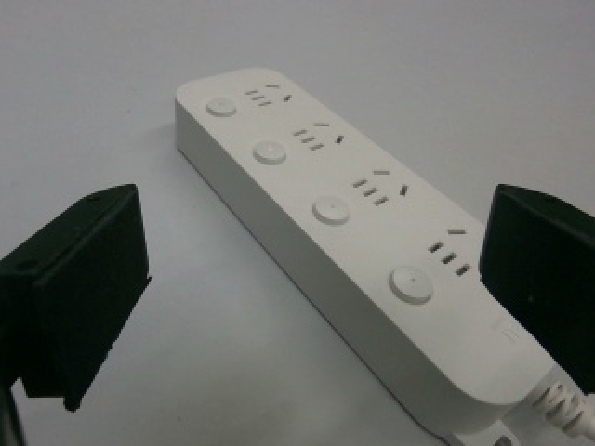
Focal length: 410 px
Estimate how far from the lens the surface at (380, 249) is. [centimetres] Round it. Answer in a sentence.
The distance from the camera to the surface at (380, 249) is 15 centimetres.
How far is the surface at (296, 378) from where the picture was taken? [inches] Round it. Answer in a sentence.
Looking through the camera, the surface at (296, 378) is about 6 inches away.
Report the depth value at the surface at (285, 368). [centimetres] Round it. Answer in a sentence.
The distance between the lens and the surface at (285, 368) is 15 centimetres.
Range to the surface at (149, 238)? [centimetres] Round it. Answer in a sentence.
The surface at (149, 238) has a depth from the camera of 18 centimetres.
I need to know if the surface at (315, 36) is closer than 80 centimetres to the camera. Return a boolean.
True
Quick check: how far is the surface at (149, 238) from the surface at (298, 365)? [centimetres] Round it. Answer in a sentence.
Between the surface at (149, 238) and the surface at (298, 365), the distance is 9 centimetres.
